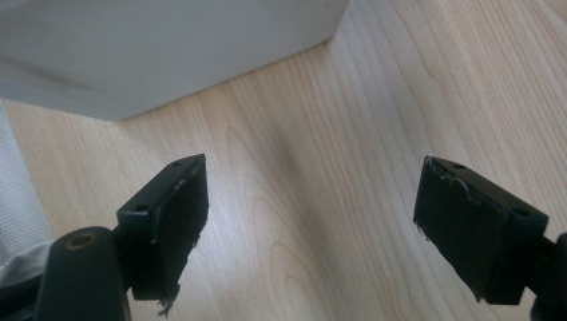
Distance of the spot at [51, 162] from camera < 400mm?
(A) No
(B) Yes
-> B
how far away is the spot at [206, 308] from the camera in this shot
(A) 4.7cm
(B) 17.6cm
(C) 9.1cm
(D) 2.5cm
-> B
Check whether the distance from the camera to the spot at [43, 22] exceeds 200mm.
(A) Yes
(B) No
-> B
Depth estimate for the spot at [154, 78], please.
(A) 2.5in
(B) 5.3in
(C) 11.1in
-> B
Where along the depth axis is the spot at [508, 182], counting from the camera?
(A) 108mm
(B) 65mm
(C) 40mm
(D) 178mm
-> D
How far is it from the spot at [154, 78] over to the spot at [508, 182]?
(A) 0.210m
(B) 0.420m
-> A
